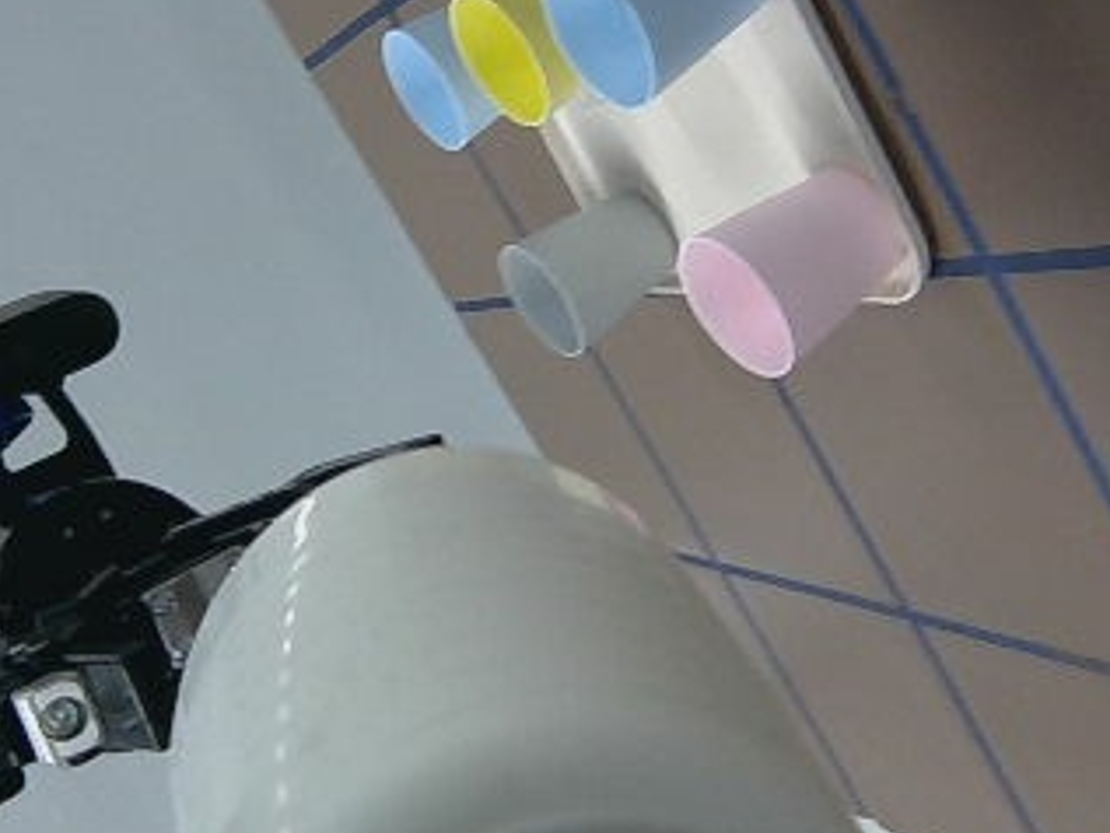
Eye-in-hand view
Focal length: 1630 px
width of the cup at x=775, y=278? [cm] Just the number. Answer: 6.5
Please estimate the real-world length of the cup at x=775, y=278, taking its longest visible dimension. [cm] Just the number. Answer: 10.3
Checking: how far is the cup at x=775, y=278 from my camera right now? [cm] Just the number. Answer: 71.7
